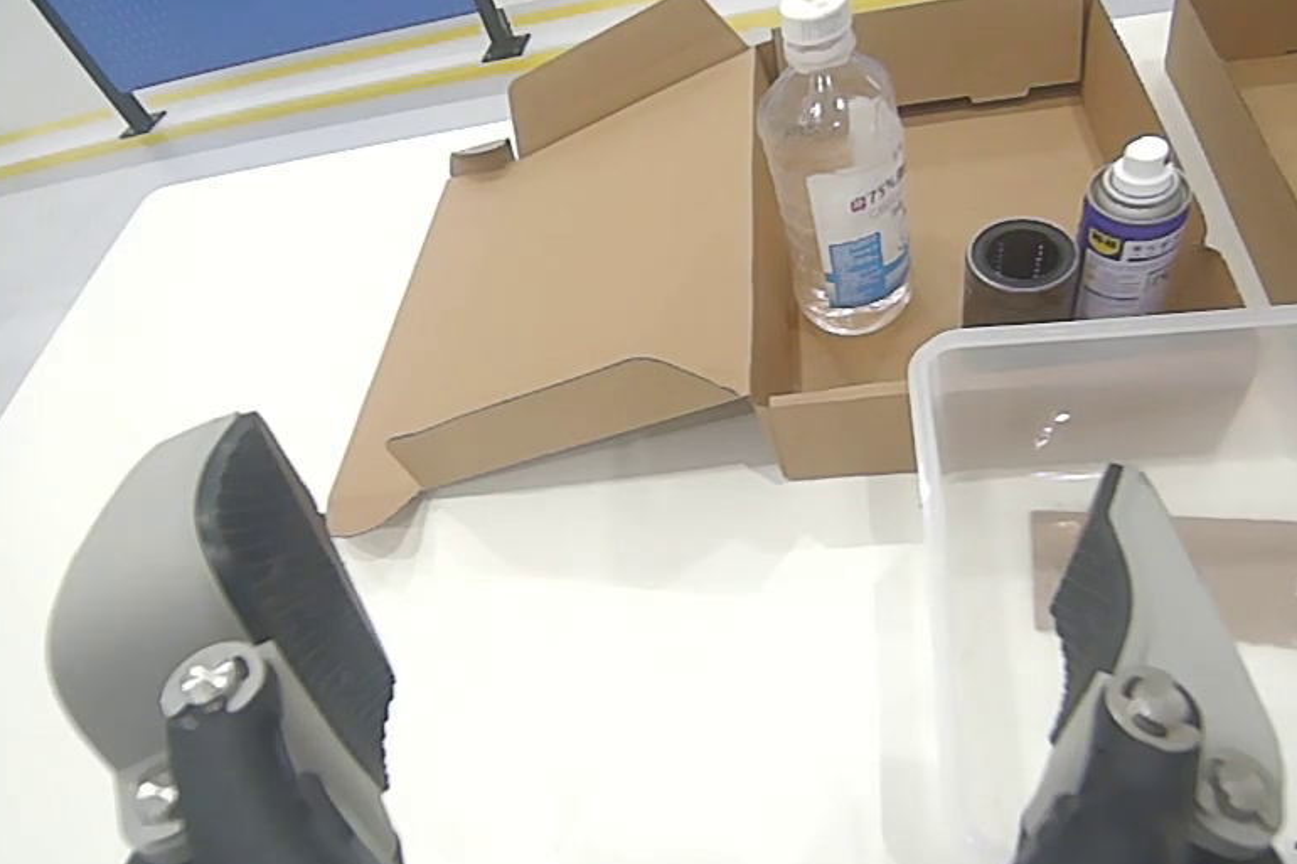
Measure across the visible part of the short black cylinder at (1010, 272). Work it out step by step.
Actual size ~ 4.9 cm
Endpoints: (966, 272), (1077, 272)
Size in pixels = 1077 - 966 = 111 px
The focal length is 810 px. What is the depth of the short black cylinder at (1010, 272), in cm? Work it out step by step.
Depth = focal length * actual size / size in pixels = 810 * 4.9 / 111 = 35.8 cm
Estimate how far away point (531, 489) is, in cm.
45.2
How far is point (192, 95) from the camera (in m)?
2.991
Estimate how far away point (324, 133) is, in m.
2.555
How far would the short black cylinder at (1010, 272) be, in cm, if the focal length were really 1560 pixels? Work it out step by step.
Depth = focal length * actual size / size in pixels = 1560 * 4.9 / 111 = 68.9 cm
